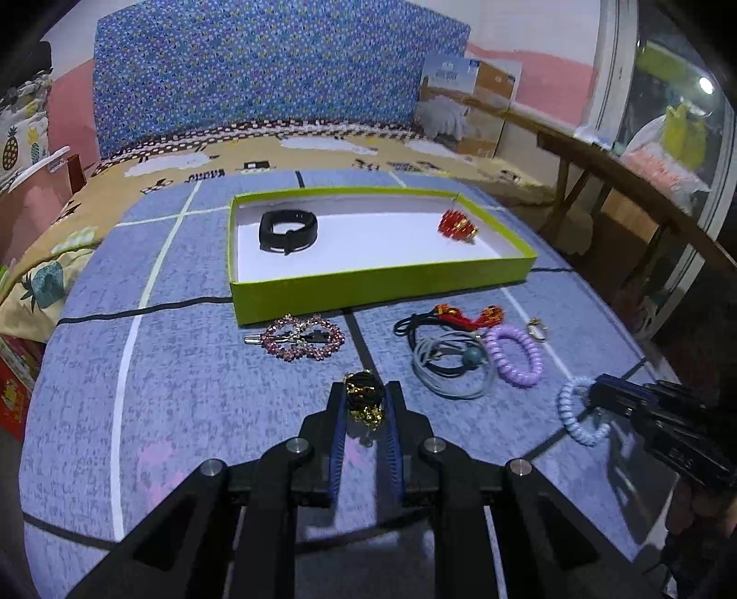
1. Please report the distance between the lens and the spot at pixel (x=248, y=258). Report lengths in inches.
The depth is 8.8 inches.
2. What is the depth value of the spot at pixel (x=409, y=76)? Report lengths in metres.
Maybe 1.098 metres.
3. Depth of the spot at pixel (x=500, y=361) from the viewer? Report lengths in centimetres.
I'd say 17.2 centimetres.
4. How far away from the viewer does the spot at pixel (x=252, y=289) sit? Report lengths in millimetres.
About 155 millimetres.
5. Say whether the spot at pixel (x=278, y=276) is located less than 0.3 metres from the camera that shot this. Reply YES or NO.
YES
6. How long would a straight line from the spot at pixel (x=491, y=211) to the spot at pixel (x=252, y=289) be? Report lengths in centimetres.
My estimate is 39.1 centimetres.
